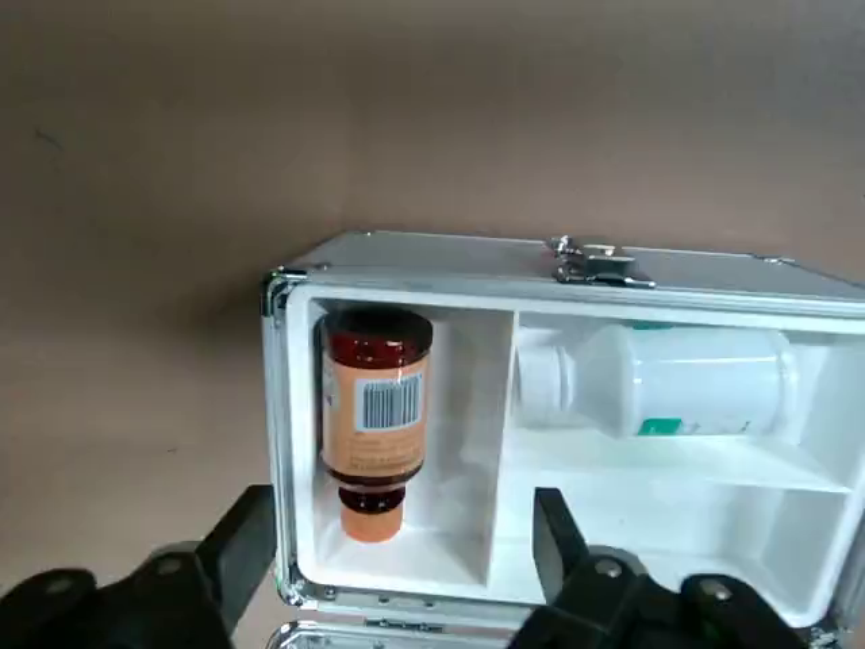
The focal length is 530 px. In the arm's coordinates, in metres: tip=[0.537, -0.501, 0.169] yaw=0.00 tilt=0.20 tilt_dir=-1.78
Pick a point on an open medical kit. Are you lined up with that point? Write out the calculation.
Open medical kit: pixel (445, 257)
Going straight down, the gripper lands at: (422, 416)
Offset right in the picture ≈ 0.008 m
Offset up in the picture ≈ 0.056 m
Picture right, in the arm's axes = (cos(yaw), sin(yaw)) = (cos(0.00), sin(0.00)) = (1.000, 0.000)
Picture up, in the arm's axes = (-sin(yaw), cos(yaw)) = (0.000, 1.000)
Move = offset right · picture right + offset up · picture up = 0.008 · (1.000, 0.000) + 0.056 · (0.000, 1.000) = (0.008, 0.056) m
Target = tip + move = (0.537, -0.501) + (0.008, 0.056) = (0.545, -0.445) m
Length of the move = √(0.008² + 0.056²) = 0.057 m
Lined up (within 0.02 m)? 0.057 ≥ 0.02, so no
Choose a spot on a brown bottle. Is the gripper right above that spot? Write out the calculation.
Brown bottle: pixel (383, 406)
Going straight down, the gripper lands at: (422, 416)
Offset right in the picture ≈ -0.014 m
Offset up in the picture ≈ 0.008 m
Picture right, in the arm's axes = (cos(yaw), sin(yaw)) = (cos(0.00), sin(0.00)) = (1.000, 0.000)
Picture up, in the arm's axes = (-sin(yaw), cos(yaw)) = (0.000, 1.000)
Move = offset right · picture right + offset up · picture up = -0.014 · (1.000, 0.000) + 0.008 · (0.000, 1.000) = (-0.014, 0.008) m
Target = tip + move = (0.537, -0.501) + (-0.014, 0.008) = (0.523, -0.493) m
Length of the move = √((-0.014)² + 0.008²) = 0.016 m
Lined up (within 0.02 m)? 0.016 < 0.02, so yes
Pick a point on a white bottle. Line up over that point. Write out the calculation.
White bottle: pixel (704, 386)
Going straight down, the gripper lands at: (422, 416)
Offset right in the picture ≈ 0.105 m
Offset up in the picture ≈ 0.018 m
Picture right, in the arm's axes = (cos(yaw), sin(yaw)) = (cos(0.00), sin(0.00)) = (1.000, 0.000)
Picture up, in the arm's axes = (-sin(yaw), cos(yaw)) = (0.000, 1.000)
Move = offset right · picture right + offset up · picture up = 0.105 · (1.000, 0.000) + 0.018 · (0.000, 1.000) = (0.105, 0.018) m
Target = tip + move = (0.537, -0.501) + (0.105, 0.018) = (0.642, -0.483) m
Length of the move = √(0.105² + 0.018²) = 0.107 m
Lined up to begin with (within 0.02 m)? 0.107 ≥ 0.02, so no
